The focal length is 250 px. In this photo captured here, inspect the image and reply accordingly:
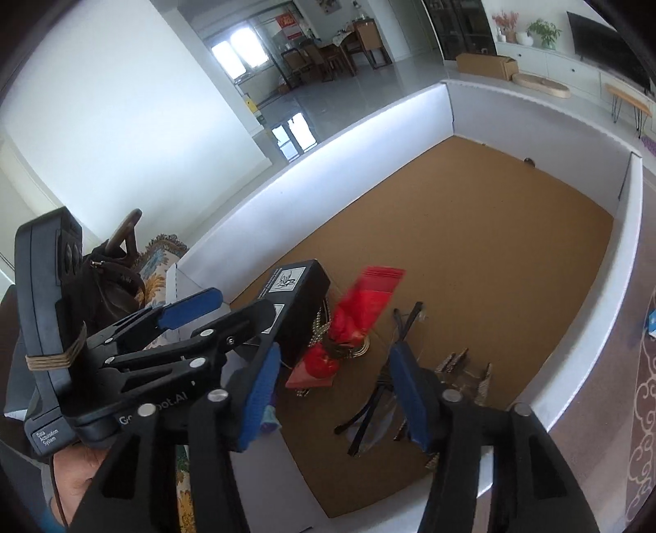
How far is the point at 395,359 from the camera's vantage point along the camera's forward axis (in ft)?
0.34

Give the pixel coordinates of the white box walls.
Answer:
(591, 312)

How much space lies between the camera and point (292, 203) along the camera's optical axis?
0.907ft

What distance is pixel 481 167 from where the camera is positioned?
0.26 meters

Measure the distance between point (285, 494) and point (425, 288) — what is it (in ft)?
0.69

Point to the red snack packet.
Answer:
(357, 320)

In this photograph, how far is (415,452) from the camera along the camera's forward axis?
149mm

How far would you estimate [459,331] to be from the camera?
0.18 metres

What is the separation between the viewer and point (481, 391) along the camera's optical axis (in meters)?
0.15

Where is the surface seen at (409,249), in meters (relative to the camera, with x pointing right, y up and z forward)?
(0.079, 0.034, 0.248)

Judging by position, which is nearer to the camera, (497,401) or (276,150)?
(497,401)

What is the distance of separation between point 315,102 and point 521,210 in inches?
130.26

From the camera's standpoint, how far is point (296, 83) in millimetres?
3506

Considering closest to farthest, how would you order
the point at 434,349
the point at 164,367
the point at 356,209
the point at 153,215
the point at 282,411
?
the point at 164,367, the point at 434,349, the point at 282,411, the point at 356,209, the point at 153,215

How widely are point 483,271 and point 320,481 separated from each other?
0.758 ft

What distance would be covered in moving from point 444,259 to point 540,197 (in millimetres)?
152

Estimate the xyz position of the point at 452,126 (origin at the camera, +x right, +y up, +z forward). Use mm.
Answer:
(184, 237, 299)

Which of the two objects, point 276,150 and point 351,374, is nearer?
point 351,374

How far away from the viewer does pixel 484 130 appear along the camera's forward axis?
26.1 centimetres
